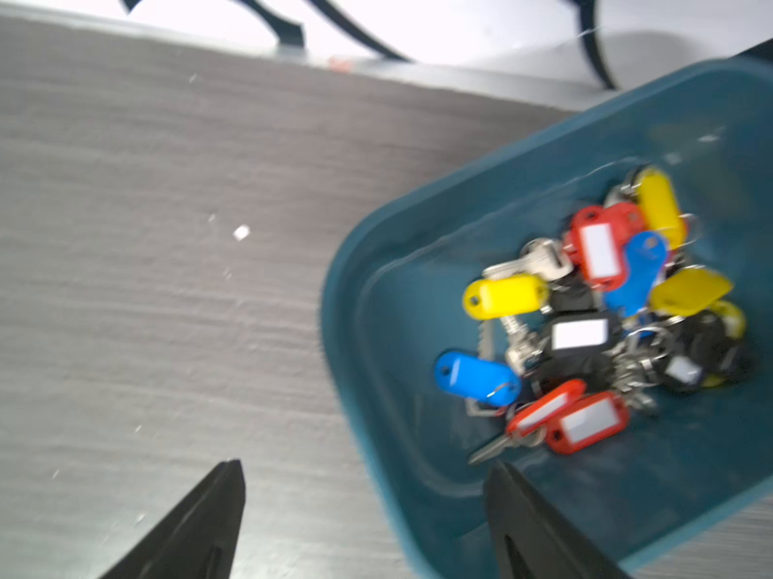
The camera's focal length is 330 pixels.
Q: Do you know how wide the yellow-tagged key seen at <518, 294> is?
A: 2.1 centimeters.
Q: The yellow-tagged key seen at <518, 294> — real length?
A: 5.1 centimeters.
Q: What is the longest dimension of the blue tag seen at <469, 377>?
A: 5.2 centimeters.
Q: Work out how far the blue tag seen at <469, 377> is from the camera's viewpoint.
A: 19.4 centimeters.
